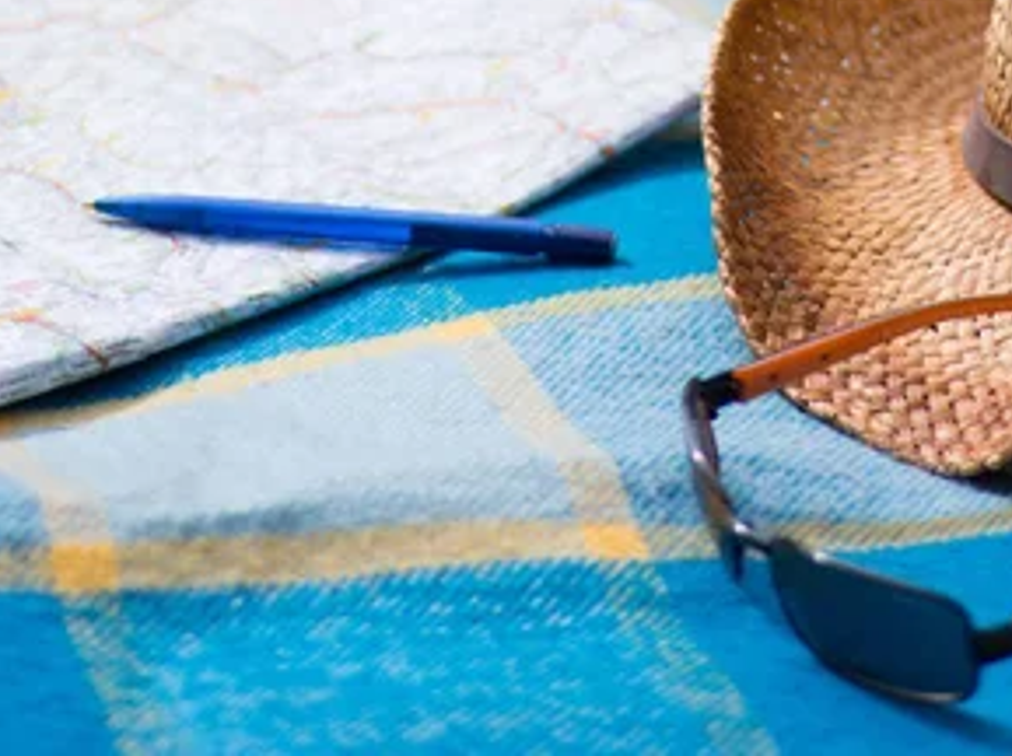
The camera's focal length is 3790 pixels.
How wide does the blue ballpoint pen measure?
9 mm

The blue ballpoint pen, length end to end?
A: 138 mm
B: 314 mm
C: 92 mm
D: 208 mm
A

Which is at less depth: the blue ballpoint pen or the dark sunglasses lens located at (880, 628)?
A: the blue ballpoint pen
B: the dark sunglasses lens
B

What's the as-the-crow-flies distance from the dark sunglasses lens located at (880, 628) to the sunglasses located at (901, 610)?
9 mm

